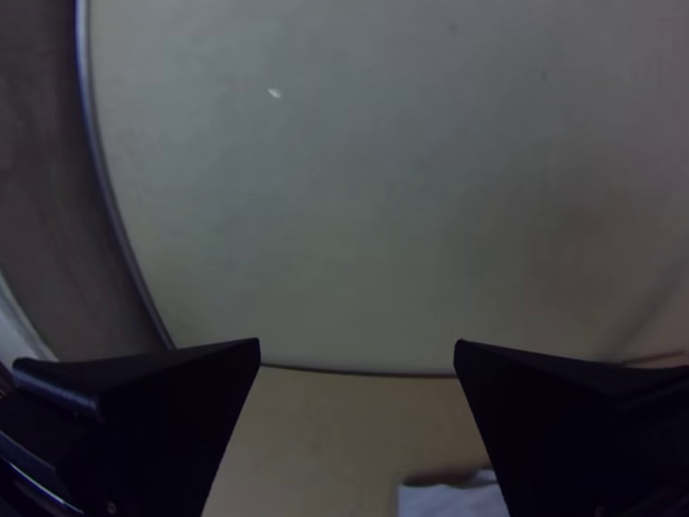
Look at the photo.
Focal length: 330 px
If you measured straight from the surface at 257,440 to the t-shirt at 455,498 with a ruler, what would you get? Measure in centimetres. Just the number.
33.2

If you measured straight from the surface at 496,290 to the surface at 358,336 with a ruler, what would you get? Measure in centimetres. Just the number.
24.4

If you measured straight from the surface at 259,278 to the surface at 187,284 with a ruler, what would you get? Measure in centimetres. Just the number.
14.2

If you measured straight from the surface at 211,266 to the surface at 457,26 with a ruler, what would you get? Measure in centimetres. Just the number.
48.0

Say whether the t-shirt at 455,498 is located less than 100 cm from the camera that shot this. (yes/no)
yes

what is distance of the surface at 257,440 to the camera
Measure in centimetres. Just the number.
47.8

